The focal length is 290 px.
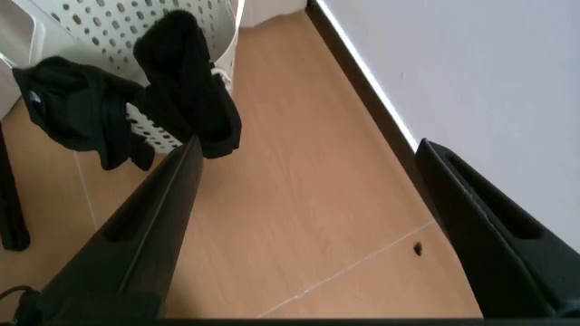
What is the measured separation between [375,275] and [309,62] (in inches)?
26.68

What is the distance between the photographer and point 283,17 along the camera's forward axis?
40.14 inches

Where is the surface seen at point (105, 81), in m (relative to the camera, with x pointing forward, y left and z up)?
(0.512, 0.317, 0.143)

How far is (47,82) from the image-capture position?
511 mm

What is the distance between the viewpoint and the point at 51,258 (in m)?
0.729

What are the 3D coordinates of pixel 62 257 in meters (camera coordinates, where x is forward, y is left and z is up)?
(0.730, 0.561, -0.236)

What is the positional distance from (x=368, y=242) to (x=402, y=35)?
0.522 metres

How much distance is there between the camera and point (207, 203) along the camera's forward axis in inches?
31.50

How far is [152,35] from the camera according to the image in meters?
0.508

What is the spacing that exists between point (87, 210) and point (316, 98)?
717mm

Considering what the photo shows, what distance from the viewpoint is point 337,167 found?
2.821ft

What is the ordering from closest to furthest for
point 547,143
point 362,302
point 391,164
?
point 547,143
point 362,302
point 391,164

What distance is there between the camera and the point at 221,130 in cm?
51.0

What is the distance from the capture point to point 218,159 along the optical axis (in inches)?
33.09

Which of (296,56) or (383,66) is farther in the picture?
(296,56)

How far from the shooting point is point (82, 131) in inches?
20.51

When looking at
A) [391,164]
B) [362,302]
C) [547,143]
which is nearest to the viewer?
[547,143]

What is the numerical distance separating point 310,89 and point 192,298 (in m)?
0.680

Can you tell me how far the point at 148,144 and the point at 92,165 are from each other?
263mm

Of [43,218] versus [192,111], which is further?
[43,218]

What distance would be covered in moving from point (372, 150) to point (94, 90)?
703 mm

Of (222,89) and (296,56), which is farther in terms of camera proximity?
(296,56)

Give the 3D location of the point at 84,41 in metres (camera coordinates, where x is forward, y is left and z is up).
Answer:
(0.703, 0.486, 0.292)
